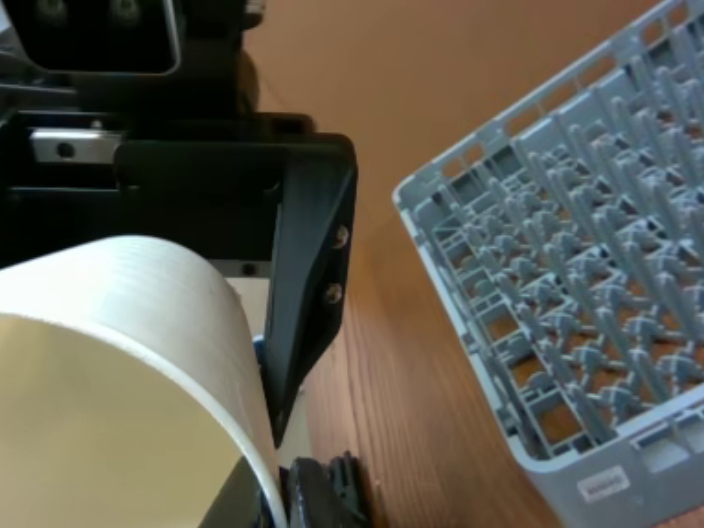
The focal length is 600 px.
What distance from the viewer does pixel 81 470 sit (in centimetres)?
11.9

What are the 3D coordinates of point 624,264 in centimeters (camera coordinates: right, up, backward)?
(27.0, 0.0, -63.5)

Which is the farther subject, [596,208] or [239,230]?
[596,208]

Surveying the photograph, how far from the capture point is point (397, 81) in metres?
0.870

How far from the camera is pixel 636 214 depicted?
69.0 centimetres

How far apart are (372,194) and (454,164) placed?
16.1 cm

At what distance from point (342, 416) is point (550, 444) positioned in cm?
26.7

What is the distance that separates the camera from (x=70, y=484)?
0.116m

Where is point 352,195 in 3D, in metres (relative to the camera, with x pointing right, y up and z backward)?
(-0.001, 0.018, -0.164)

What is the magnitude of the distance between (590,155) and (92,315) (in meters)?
0.791

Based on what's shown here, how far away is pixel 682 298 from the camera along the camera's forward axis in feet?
1.852

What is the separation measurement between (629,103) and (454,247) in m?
0.278

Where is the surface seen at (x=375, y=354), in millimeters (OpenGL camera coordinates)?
(28, -117, -786)

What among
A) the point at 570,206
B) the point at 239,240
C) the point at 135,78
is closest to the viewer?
the point at 135,78

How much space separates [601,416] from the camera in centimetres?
55.1

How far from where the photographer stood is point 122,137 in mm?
168

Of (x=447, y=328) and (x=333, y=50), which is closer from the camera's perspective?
(x=447, y=328)

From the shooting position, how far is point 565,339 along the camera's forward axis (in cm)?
61.5

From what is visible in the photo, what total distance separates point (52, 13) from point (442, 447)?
0.570m

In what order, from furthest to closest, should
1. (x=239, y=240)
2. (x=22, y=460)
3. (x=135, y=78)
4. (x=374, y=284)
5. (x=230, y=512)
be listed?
(x=374, y=284) → (x=239, y=240) → (x=135, y=78) → (x=22, y=460) → (x=230, y=512)

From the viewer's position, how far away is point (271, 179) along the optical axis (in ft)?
0.564

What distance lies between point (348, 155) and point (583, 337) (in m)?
0.513

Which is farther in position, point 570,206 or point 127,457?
point 570,206
